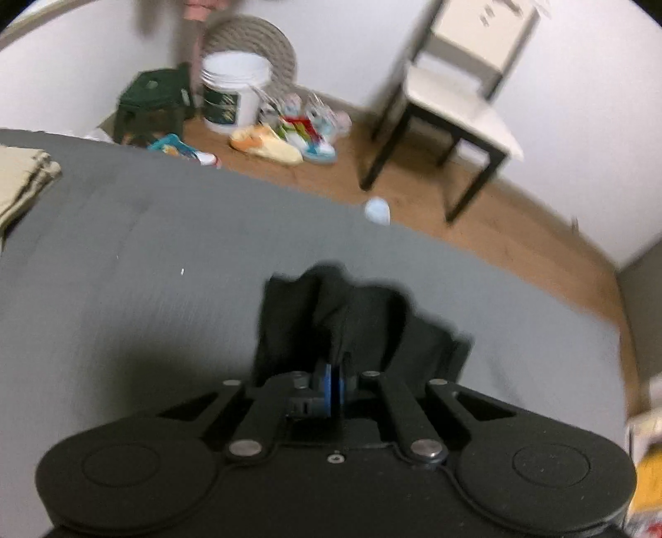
Okay, the spot at pixel column 504, row 517 versus the spot at pixel column 169, row 120: which one's closer to the camera?
a) the spot at pixel column 504, row 517 b) the spot at pixel column 169, row 120
-> a)
Please report the distance between the lens and the spot at pixel column 447, row 478.
a) 36.2 cm b) 9.2 cm c) 4.6 cm d) 18.2 cm
-> c)
I need to know which of the spot at pixel column 478, row 149 and the spot at pixel column 264, row 121 is farther from the camera.
a) the spot at pixel column 264, row 121 b) the spot at pixel column 478, row 149
-> a)
I want to know how far the spot at pixel column 443, row 163 is from the camera.
a) 125.6 cm b) 262.3 cm
-> a)
Could you estimate how far the spot at pixel column 580, row 146 is from the camera?
a) 100.8 cm b) 45.2 cm c) 67.5 cm d) 150.4 cm
-> a)
